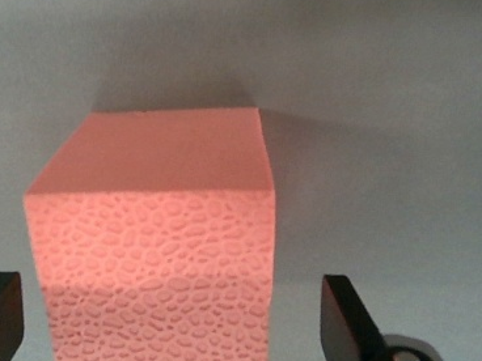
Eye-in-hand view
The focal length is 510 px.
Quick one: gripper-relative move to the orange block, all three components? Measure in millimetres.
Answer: left by 2 millimetres, then up by 33 millimetres, then back by 42 millimetres
